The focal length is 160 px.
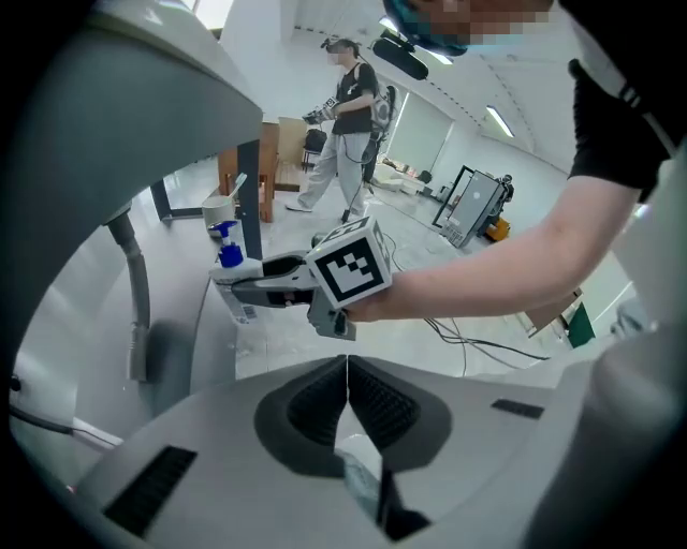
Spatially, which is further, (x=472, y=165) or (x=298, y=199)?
(x=472, y=165)

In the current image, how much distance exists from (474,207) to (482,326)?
1.481 metres

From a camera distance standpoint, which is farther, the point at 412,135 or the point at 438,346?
the point at 412,135

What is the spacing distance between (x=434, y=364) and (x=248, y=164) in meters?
1.227

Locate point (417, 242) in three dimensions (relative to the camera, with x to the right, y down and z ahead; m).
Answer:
(0.800, -0.364, 1.682)

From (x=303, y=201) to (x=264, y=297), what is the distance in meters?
1.561

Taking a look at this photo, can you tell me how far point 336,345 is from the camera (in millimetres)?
708

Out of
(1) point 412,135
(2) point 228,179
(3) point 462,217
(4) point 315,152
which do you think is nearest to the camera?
(2) point 228,179

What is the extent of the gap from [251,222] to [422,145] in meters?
4.615

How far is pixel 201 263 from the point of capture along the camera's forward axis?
31.4cm

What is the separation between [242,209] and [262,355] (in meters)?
0.554

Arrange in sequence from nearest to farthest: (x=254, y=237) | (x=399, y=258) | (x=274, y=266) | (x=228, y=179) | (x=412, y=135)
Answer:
(x=274, y=266)
(x=254, y=237)
(x=228, y=179)
(x=399, y=258)
(x=412, y=135)

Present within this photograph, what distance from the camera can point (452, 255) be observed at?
1757 millimetres

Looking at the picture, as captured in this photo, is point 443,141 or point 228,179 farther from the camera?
point 443,141

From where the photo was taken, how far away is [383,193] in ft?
8.919

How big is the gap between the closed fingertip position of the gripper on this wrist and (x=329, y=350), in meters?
0.644

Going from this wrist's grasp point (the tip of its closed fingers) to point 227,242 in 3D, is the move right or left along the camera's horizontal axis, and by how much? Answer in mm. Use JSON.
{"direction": "left", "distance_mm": 165}

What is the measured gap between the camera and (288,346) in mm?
635

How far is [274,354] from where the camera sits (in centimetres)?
59.4

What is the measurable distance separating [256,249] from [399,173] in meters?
3.708

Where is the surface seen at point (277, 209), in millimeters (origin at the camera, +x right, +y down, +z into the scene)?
(-636, -628, 1403)

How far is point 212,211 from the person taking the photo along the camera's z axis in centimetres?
33.0

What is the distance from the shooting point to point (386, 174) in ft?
9.496

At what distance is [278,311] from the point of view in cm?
73.1

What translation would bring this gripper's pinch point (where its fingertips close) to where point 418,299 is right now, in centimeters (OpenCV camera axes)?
(8.3, -2.4, 7.9)

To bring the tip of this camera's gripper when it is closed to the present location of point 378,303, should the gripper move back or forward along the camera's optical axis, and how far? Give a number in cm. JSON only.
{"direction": "forward", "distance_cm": 10.1}

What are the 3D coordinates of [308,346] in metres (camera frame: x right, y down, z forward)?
(-0.158, 0.313, 0.664)
